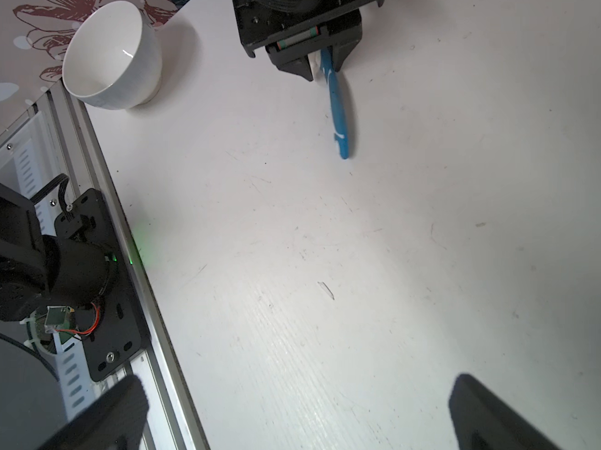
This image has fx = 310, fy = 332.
Is the TCP nearer the small white bowl at (113, 62) or the blue handle at (339, 117)? Answer in JSON.
Answer: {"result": "blue handle"}
